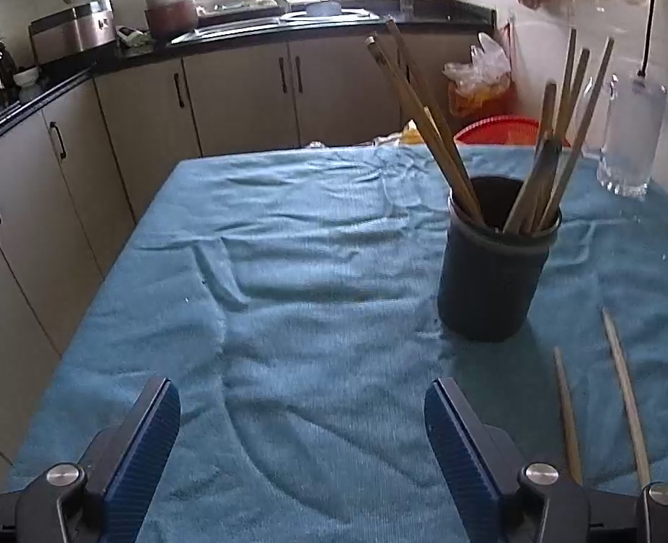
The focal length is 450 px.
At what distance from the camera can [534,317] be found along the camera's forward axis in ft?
1.12

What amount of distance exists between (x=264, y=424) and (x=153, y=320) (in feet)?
0.47

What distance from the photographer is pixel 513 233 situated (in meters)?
0.27

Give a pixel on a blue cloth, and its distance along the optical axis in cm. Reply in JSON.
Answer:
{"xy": [307, 293], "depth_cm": 37.5}

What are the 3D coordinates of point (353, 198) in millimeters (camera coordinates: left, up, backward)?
(-23, 83, -503)

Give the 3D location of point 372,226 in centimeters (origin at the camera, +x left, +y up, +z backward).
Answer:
(-4.0, 4.6, -45.5)

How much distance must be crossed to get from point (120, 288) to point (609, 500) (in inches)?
16.15

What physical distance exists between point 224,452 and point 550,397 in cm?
22.2

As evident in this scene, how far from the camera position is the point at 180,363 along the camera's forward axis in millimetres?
316

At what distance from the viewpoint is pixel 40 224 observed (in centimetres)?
107.0

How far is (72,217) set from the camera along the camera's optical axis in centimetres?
125.2

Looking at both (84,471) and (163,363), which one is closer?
(84,471)

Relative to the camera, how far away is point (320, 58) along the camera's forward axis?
1365 mm

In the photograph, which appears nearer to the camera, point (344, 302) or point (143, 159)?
point (344, 302)

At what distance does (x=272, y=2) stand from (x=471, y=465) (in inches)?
80.02

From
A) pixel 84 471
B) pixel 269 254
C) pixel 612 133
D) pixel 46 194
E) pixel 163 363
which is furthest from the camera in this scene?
pixel 46 194

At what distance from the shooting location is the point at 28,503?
5.9 centimetres

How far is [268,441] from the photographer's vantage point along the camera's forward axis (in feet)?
0.87
